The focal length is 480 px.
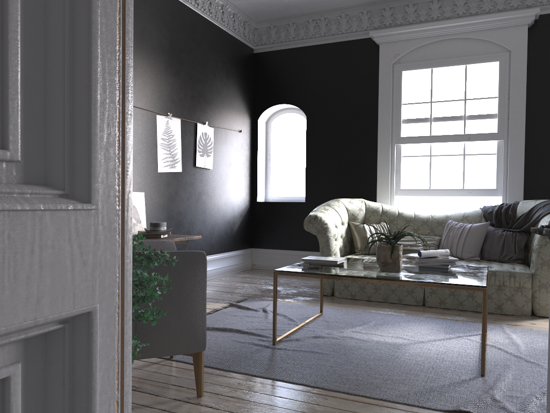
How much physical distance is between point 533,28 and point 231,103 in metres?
4.10

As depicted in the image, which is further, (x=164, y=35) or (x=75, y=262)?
(x=164, y=35)

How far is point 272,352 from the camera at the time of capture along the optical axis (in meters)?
3.36

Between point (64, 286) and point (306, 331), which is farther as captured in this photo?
point (306, 331)

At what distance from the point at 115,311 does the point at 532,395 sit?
2586mm

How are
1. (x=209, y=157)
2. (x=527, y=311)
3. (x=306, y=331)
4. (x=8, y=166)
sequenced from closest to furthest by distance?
(x=8, y=166) → (x=306, y=331) → (x=527, y=311) → (x=209, y=157)

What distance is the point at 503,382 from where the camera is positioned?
283 cm

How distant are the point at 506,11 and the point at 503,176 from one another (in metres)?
2.11

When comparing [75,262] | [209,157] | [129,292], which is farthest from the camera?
[209,157]

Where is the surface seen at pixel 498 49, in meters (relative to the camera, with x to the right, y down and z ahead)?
(2.86, -2.13, 6.09)

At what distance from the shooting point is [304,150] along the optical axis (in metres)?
7.68

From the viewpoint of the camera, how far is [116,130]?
0.81 m

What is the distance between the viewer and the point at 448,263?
3.70 metres

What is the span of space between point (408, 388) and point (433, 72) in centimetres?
491

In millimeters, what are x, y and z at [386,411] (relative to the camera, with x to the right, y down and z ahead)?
(572, 1002, 2442)

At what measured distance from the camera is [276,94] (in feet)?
24.6

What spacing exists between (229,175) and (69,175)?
6327 millimetres

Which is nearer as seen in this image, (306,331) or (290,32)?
(306,331)

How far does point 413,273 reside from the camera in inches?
134

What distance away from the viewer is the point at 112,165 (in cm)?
80

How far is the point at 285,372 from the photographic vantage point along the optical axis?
2.97 metres

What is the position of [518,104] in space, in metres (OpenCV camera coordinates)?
(3.05, -1.40, 5.97)

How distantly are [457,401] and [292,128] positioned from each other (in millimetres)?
5777
